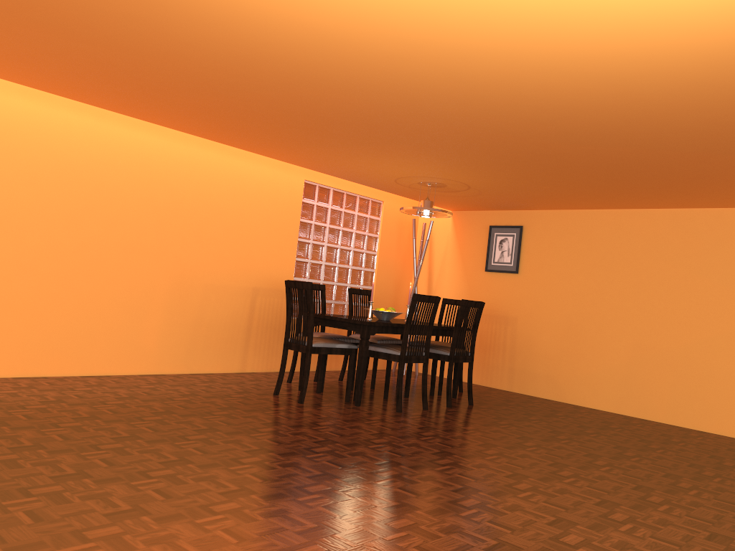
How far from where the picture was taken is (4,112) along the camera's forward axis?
388 cm

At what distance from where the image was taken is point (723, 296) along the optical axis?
4.83 meters

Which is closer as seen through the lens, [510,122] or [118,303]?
[510,122]

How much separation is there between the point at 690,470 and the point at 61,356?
3.89 m

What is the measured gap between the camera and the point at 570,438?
4.00 meters

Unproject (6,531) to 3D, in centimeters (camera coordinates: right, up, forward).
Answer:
(-100, -71, 176)

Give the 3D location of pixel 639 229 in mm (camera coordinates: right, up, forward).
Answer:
(2263, 386, 5301)

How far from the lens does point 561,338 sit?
5.67 meters

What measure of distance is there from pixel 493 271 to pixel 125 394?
364 centimetres

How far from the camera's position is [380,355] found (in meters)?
4.40

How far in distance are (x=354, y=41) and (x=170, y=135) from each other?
2662 mm

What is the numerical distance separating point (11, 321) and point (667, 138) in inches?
155

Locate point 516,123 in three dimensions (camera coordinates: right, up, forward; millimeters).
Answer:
(762, 780, 3256)

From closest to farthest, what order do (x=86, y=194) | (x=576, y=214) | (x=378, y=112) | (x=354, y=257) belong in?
(x=378, y=112) < (x=86, y=194) < (x=576, y=214) < (x=354, y=257)

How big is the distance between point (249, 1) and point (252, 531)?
68.5 inches

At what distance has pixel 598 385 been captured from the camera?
540 cm

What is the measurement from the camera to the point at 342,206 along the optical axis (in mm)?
6050

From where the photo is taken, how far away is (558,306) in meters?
5.71

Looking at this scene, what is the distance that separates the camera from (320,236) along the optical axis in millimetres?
5875

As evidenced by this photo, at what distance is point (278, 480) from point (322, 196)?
3706 millimetres

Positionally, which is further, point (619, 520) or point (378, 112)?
point (378, 112)

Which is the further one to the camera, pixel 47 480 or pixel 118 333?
pixel 118 333

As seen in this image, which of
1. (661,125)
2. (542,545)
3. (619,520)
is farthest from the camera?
(661,125)
